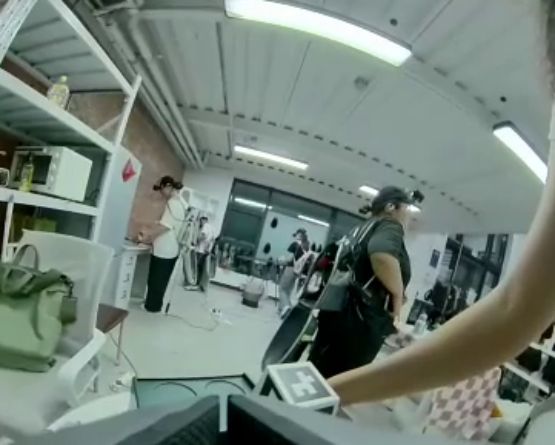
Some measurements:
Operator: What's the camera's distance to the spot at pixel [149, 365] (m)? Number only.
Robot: 1.26
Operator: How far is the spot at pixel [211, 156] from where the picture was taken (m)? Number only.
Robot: 4.57
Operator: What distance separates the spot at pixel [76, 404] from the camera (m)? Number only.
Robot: 0.36
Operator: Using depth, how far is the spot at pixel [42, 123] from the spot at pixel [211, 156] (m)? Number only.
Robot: 3.78
